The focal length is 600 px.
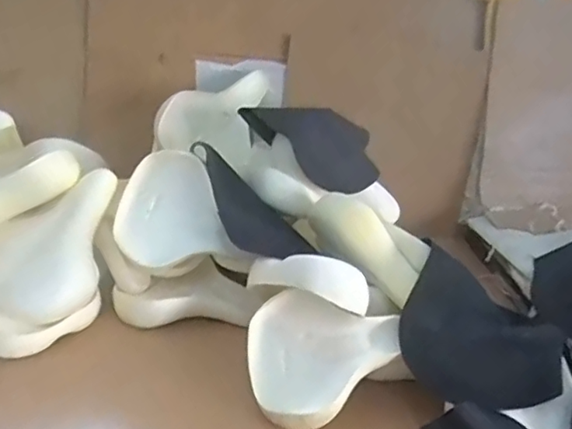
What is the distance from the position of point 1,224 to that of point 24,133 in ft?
1.299

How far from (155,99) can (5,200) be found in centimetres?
40.1

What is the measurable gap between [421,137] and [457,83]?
0.146 m

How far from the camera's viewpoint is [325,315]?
0.825 m

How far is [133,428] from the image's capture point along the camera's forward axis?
77.4 cm

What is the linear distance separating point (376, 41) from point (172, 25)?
0.418 m

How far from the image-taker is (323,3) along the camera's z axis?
125.2 cm

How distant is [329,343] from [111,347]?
0.333 metres

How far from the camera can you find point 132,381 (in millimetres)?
846

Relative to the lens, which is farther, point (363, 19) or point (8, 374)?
point (363, 19)

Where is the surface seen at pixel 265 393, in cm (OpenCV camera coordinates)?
(-2.7, 23.5, 78.6)

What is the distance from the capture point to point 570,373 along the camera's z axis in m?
0.786

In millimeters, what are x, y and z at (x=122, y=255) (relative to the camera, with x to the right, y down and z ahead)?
(-255, 64, 932)

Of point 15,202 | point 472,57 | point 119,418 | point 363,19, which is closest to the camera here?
point 119,418

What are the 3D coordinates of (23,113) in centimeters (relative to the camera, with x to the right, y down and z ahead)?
(-52.6, -20.3, 119.9)

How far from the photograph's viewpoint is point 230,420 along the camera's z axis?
0.778 m

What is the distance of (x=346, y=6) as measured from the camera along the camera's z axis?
124.2 centimetres

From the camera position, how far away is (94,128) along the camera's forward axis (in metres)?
1.170

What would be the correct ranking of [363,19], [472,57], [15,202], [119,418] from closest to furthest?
[119,418]
[15,202]
[472,57]
[363,19]

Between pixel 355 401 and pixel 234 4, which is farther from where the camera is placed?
pixel 234 4

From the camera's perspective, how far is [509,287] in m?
1.144

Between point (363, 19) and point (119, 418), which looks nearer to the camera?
point (119, 418)

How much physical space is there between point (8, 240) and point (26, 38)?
1.741 feet
